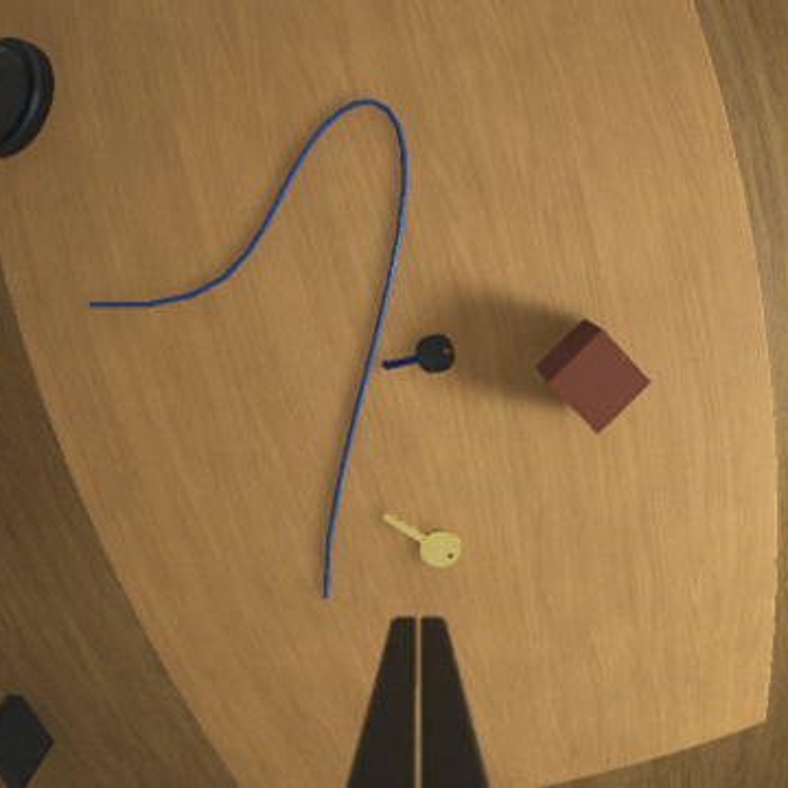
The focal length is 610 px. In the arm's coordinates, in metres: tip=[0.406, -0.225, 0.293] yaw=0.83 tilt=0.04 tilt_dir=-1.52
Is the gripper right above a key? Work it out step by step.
Key: at (427, 355)
Going straight down, the gripper lands at: (431, 356)
Error right in the image ≈ -0.002 m
Error up in the image ≈ -0.001 m
Image right, in the arm's axes = (cos(yaw), sin(yaw)) = (cos(0.83), sin(0.83)) = (0.675, 0.738)
Image up, in the arm's axes = (-sin(yaw), cos(yaw)) = (-0.738, 0.675)
Move = error right · image right + error up · image up = -0.002 · (0.675, 0.738) + (-0.001) · (-0.738, 0.675) = (-0.001, -0.002) m
New position = tip + move = (0.406, -0.225) + (-0.001, -0.002) = (0.405, -0.227) m
Distance to move = √((-0.001)² + (-0.002)²) = 0.002 m
Lined up (within 0.02 m)? 0.002 < 0.02, so yes
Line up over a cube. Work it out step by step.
Cube: at (592, 375)
Going straight down, the gripper lands at: (431, 356)
Error right in the image ≈ 0.092 m
Error up in the image ≈ -0.001 m
Image right, in the arm's axes = (cos(yaw), sin(yaw)) = (cos(0.83), sin(0.83)) = (0.675, 0.738)
Image up, in the arm's axes = (-sin(yaw), cos(yaw)) = (-0.738, 0.675)
Move = error right · image right + error up · image up = 0.092 · (0.675, 0.738) + (-0.001) · (-0.738, 0.675) = (0.063, 0.067) m
New position = tip + move = (0.406, -0.225) + (0.063, 0.067) = (0.469, -0.158) m
Distance to move = √(0.063² + 0.067²) = 0.092 m
Lined up before moving (within 0.02 m)? 0.092 ≥ 0.02, so no
